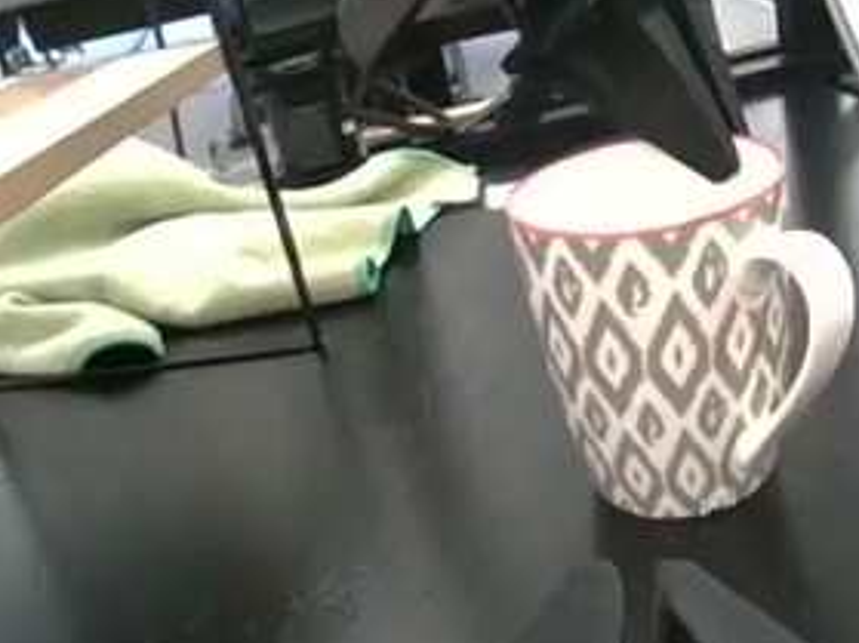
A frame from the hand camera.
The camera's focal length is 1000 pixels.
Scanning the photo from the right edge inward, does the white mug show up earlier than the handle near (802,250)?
No.
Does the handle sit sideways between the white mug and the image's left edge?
No.
